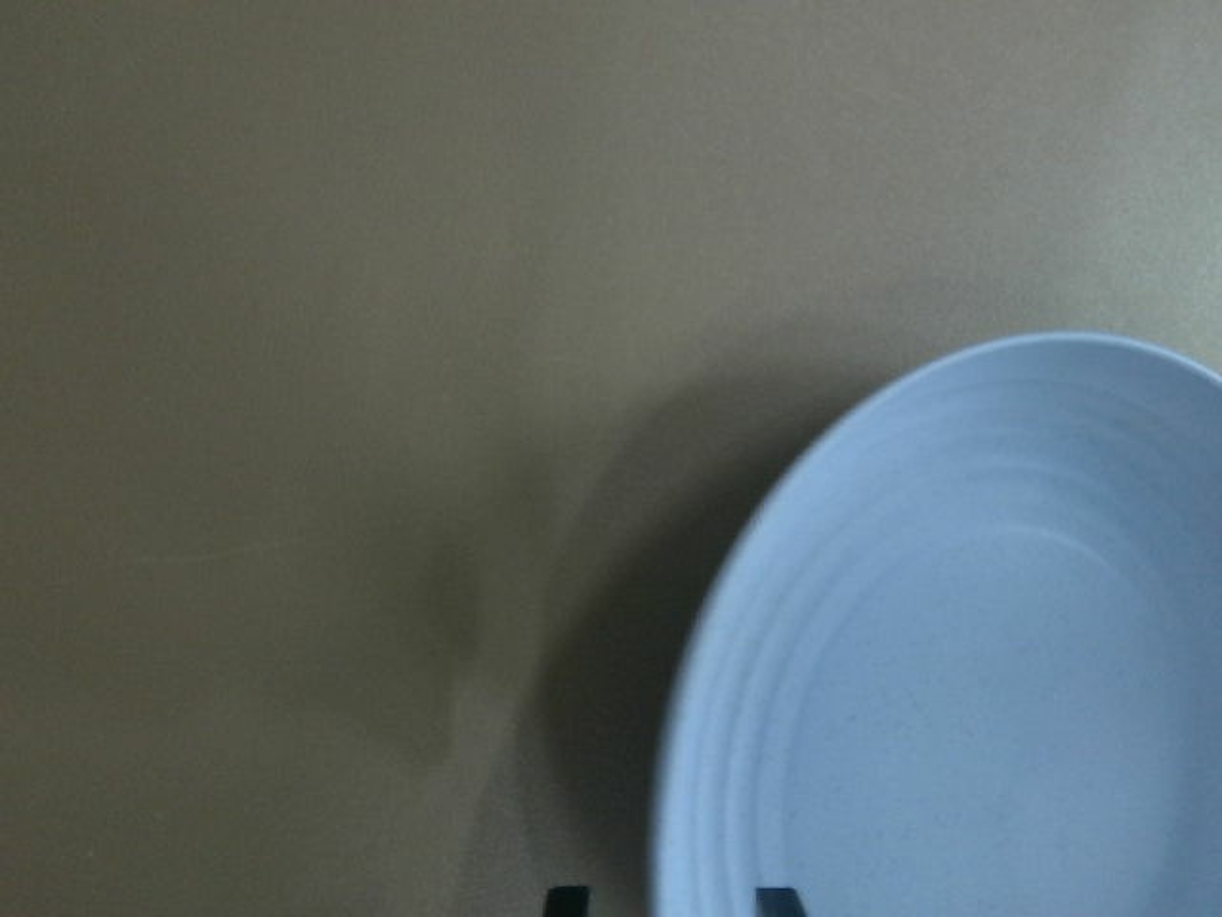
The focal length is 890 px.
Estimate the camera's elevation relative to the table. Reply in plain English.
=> It's 189 millimeters up.
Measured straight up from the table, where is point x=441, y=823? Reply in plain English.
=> Its height is 0 millimeters.
